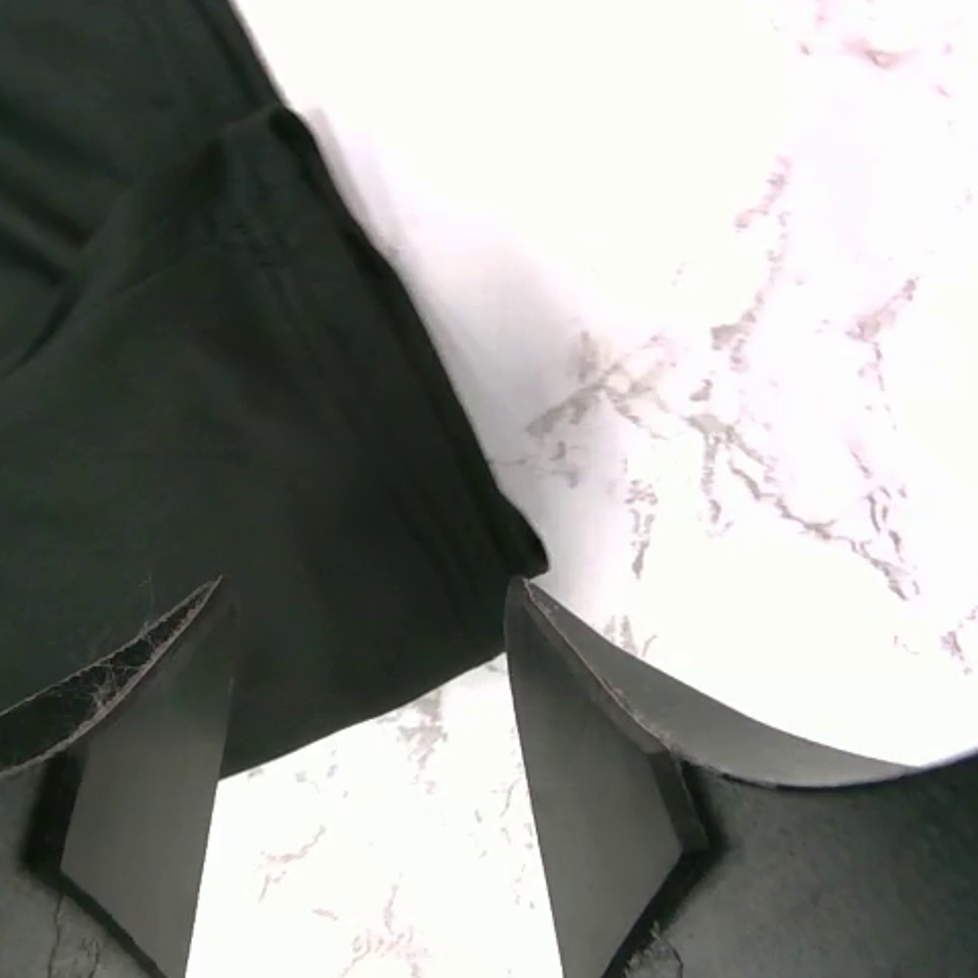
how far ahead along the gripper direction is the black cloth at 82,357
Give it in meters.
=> 0.071 meters.
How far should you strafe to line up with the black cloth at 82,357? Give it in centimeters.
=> Left by 7.0 centimeters.
